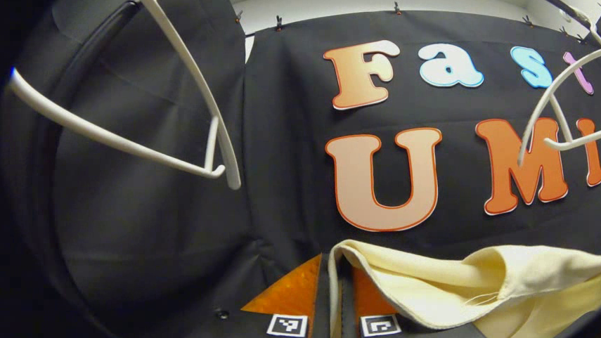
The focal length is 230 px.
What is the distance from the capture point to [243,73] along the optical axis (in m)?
0.863

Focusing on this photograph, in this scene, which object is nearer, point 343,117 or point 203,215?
point 203,215

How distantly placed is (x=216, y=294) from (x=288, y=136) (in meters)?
0.598

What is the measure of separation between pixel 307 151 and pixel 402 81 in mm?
403

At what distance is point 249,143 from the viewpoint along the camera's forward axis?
749 mm

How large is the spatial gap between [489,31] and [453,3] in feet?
3.106

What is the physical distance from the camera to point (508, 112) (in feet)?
1.464

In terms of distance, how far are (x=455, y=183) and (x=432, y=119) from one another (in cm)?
22.2

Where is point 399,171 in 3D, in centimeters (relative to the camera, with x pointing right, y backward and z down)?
(26.6, -56.6, 1.2)

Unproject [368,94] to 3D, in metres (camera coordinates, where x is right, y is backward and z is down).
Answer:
(0.210, -0.647, -0.266)

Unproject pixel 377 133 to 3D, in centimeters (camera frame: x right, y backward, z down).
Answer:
(22.1, -61.1, -11.6)

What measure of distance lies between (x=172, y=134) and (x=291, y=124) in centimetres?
40.3

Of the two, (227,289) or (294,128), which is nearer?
(227,289)

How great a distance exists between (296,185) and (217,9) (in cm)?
80.4

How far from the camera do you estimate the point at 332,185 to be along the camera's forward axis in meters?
0.648

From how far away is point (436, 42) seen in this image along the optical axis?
0.596 metres

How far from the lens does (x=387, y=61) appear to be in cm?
65.4

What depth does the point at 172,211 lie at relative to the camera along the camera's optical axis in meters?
0.444

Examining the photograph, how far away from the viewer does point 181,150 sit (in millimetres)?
504

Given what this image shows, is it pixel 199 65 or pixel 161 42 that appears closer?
pixel 161 42

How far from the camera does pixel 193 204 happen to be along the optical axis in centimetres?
50.9
